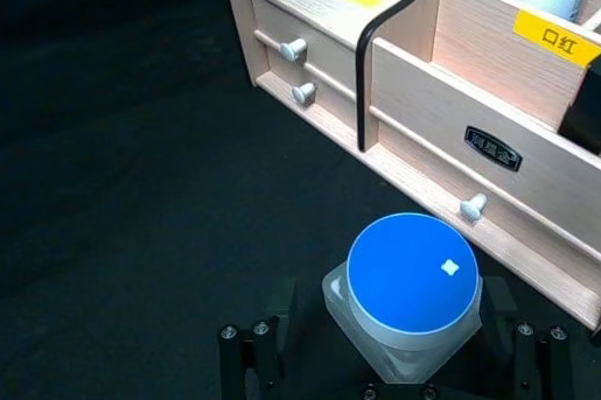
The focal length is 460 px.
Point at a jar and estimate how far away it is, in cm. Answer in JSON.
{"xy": [412, 290], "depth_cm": 18.1}
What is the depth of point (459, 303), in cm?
17.6
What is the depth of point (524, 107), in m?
0.261
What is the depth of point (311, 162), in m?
0.294
